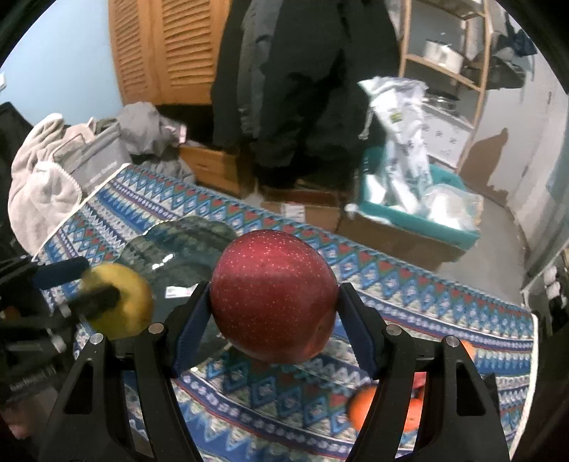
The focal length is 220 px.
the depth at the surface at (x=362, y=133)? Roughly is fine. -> 17 in.
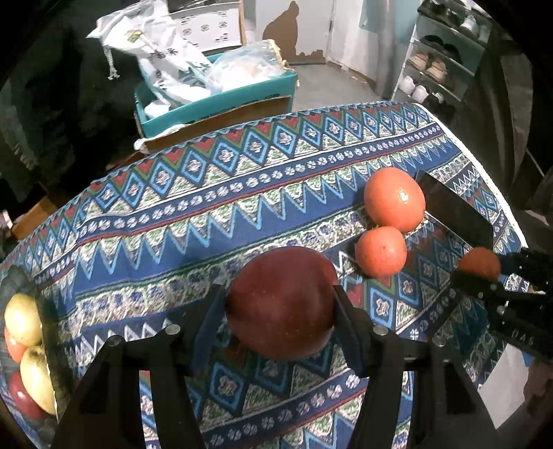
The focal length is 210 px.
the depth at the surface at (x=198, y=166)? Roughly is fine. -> 8 in.
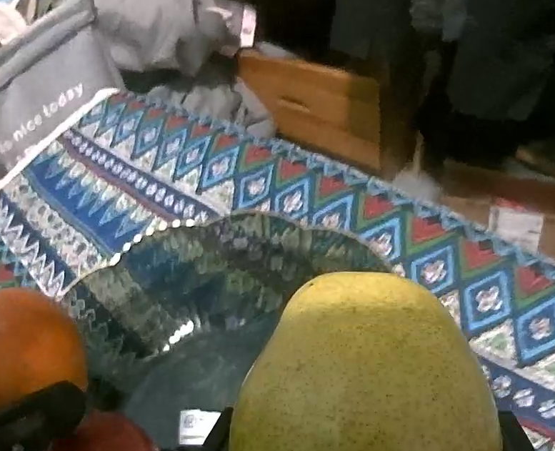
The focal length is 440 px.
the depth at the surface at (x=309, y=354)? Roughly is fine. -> 3 in.
